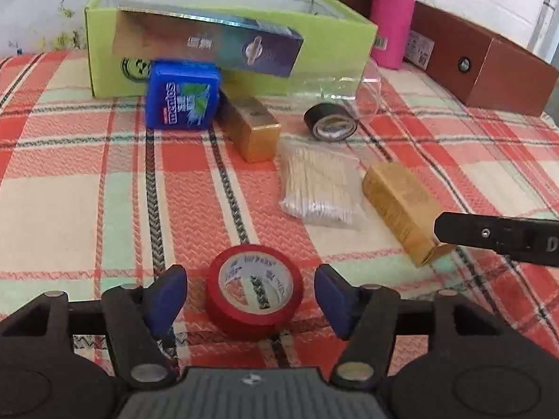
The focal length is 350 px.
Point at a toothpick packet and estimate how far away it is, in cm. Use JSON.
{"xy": [319, 188], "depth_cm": 22.9}
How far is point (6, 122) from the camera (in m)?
0.246
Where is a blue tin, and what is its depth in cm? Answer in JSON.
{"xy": [180, 101], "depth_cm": 25.3}
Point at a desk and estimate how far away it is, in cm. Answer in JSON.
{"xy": [21, 198], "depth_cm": 19.2}
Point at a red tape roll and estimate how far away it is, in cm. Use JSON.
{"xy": [254, 291], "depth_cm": 17.1}
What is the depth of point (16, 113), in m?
0.256
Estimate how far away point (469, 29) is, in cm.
38.2
